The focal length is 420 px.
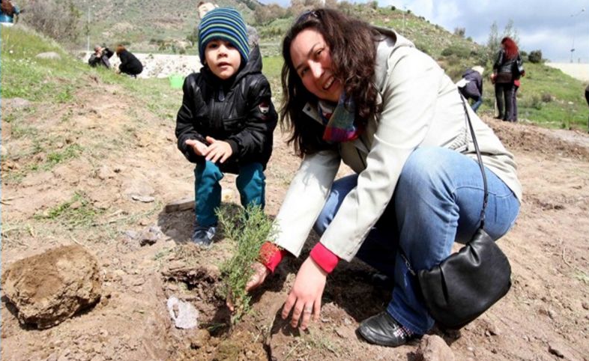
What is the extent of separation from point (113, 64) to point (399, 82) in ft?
59.6

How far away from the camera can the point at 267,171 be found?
4133 mm

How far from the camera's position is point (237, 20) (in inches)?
88.4

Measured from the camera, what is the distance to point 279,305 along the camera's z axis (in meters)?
1.86

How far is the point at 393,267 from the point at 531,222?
2123 millimetres

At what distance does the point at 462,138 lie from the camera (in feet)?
6.09

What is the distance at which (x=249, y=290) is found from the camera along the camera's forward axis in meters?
1.84

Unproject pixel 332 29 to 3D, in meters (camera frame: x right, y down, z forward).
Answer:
(0.15, -0.60, 1.66)

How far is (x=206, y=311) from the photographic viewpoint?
6.62 feet

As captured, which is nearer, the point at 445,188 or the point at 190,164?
the point at 445,188

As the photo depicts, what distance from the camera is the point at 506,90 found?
9002mm

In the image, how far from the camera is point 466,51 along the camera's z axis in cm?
3495

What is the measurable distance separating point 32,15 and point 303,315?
22590mm

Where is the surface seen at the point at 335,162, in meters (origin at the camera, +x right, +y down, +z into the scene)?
(0.20, -0.09, 2.05)

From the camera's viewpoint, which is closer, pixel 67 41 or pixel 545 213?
pixel 545 213

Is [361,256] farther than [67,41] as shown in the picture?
No

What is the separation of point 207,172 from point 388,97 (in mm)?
1052

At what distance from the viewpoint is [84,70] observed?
764 cm

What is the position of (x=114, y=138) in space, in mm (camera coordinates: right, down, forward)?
(-1699, -399, 3959)

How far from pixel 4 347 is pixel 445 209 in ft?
5.74

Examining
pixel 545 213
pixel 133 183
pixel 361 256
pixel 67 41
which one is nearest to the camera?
pixel 361 256

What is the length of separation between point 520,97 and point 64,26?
72.4ft

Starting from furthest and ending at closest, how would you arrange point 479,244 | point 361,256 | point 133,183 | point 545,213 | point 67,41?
point 67,41, point 545,213, point 133,183, point 361,256, point 479,244
